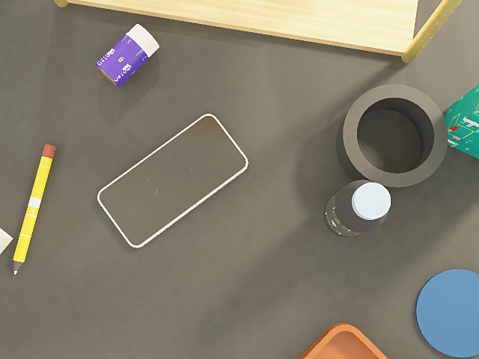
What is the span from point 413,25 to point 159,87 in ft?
0.914

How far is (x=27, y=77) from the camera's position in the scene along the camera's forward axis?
0.688 meters

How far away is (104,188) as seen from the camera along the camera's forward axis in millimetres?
663

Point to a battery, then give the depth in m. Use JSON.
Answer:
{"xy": [127, 55], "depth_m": 0.658}

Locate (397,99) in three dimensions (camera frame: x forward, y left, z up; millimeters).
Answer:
(642, -157, 80)

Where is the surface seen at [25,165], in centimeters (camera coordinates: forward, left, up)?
(67.4, 22.4, 1.5)

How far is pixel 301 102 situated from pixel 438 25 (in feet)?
0.534

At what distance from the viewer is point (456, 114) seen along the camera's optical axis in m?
0.631

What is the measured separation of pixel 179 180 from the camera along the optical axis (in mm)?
664

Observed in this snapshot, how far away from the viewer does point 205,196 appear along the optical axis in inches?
26.03

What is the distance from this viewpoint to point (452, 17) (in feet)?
2.284

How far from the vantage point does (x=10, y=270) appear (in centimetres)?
65.9

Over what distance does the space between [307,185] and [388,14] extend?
20.2 centimetres

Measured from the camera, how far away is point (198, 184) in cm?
66.3

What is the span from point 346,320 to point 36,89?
406mm
